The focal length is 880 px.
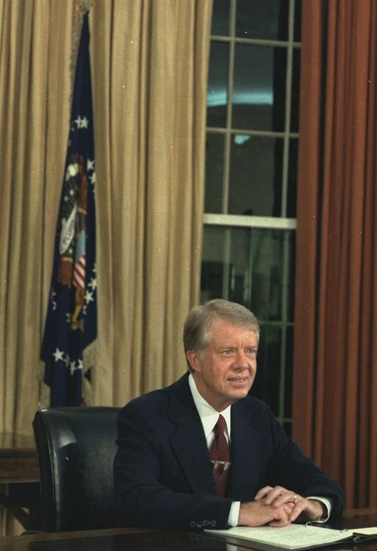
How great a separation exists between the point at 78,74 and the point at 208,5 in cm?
92

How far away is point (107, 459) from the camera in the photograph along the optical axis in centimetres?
284

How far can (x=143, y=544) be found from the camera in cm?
218

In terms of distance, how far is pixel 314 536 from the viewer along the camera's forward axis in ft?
7.56

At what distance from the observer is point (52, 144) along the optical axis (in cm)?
492

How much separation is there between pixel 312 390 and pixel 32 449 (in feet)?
6.23

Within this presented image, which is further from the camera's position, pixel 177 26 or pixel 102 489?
pixel 177 26

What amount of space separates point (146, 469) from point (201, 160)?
113 inches

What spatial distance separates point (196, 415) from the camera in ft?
9.22

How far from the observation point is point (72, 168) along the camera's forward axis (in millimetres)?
4848

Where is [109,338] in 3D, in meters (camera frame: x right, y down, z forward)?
(-0.45, 0.36, 4.98)

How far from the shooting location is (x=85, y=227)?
4.89 metres

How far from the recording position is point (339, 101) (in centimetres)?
534

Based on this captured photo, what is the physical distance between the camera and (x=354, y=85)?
17.6 feet

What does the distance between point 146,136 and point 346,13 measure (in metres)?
1.47

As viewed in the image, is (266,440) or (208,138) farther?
(208,138)

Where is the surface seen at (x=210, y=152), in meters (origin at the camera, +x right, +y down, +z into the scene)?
(0.14, -0.78, 5.52)

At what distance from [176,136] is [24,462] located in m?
2.12

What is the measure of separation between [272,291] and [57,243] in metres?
1.46

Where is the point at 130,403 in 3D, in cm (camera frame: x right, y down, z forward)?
(-18, 41, 278)
